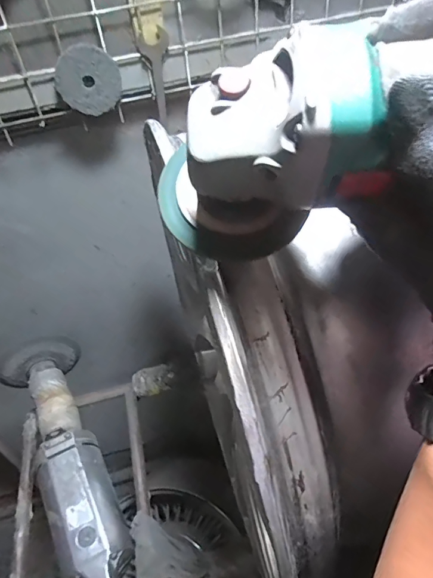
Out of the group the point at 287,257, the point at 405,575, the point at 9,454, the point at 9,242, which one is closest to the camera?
the point at 405,575

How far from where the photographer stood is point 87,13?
524 millimetres

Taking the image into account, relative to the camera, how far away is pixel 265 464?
0.244m

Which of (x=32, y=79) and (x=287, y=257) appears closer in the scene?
(x=287, y=257)

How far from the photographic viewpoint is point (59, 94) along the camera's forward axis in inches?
22.14

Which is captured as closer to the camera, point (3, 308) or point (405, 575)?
point (405, 575)

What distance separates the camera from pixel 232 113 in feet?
0.657

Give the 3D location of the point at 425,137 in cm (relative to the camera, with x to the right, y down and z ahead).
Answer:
(8.5, -6.2, 16.7)

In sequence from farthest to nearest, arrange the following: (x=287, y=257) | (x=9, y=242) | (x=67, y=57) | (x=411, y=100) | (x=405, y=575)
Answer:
(x=9, y=242)
(x=67, y=57)
(x=287, y=257)
(x=405, y=575)
(x=411, y=100)

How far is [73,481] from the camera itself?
57.0cm

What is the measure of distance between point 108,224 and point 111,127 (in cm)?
18.1

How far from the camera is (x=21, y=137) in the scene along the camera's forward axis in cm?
63.4

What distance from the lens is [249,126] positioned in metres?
0.195

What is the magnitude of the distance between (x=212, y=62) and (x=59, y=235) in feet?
1.300

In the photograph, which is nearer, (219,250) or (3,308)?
(219,250)

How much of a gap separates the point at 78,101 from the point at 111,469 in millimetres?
1011

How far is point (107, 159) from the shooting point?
68.6cm

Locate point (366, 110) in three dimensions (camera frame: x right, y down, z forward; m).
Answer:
(0.064, -0.076, 0.174)

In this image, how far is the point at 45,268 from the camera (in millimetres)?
786

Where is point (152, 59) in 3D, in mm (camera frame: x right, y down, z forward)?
(-90, -320, 571)

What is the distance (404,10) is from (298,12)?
1.571 ft

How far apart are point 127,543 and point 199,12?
28.33 inches

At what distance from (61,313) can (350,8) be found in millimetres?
743
